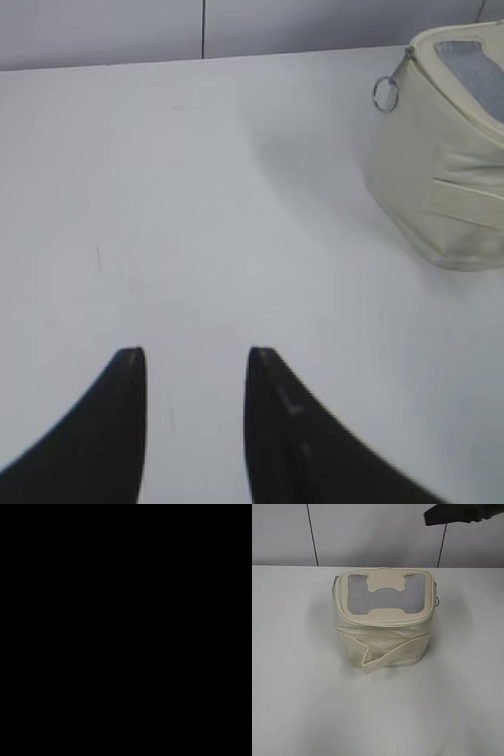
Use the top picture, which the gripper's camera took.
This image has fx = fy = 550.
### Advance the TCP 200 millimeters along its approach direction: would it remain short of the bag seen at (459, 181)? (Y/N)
Y

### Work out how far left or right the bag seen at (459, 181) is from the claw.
right: 19.3 centimeters

